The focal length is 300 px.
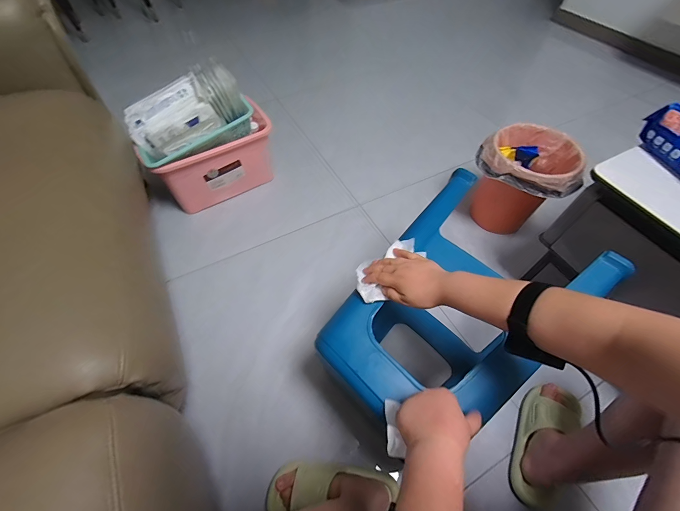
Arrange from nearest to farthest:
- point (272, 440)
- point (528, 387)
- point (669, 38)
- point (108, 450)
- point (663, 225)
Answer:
point (108, 450) < point (663, 225) < point (272, 440) < point (528, 387) < point (669, 38)

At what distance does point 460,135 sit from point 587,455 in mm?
1248

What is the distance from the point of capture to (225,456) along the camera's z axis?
0.640m

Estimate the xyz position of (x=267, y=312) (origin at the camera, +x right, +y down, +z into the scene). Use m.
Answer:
(-0.195, 0.153, 0.810)

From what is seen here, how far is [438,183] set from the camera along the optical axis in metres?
1.147

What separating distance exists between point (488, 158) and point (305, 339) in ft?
2.312

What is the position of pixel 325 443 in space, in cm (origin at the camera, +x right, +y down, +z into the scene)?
(-3.2, 42.3, 68.0)

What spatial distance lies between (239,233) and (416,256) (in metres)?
0.695

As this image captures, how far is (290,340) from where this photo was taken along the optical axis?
788mm

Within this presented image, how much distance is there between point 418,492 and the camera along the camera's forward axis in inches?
11.43

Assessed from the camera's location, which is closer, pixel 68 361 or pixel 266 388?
pixel 68 361

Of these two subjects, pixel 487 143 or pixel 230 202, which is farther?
pixel 230 202

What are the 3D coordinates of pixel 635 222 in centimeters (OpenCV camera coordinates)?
(54.3, -6.1, 55.6)

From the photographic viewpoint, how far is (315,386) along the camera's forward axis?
745 mm

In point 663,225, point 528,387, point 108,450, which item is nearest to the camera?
point 108,450

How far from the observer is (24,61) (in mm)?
682

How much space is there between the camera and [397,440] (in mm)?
390

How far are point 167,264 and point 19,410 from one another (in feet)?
1.998

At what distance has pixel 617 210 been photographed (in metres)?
0.574

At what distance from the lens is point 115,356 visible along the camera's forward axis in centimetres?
41.3

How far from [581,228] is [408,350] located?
48.0cm

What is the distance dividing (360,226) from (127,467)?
2.626 feet
